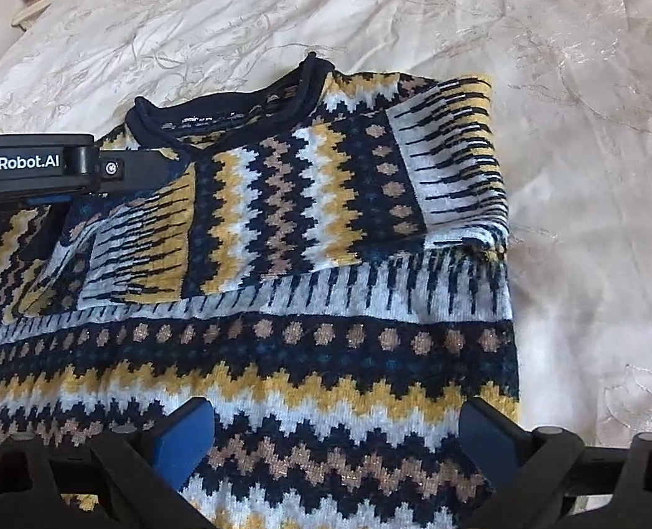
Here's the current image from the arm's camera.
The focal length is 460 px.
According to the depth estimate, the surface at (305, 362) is 0.23 m from the camera.
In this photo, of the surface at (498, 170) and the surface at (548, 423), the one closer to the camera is the surface at (548, 423).
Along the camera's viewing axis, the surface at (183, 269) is 0.28 m out.
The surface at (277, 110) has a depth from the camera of 0.35 m.
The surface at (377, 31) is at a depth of 0.38 m.
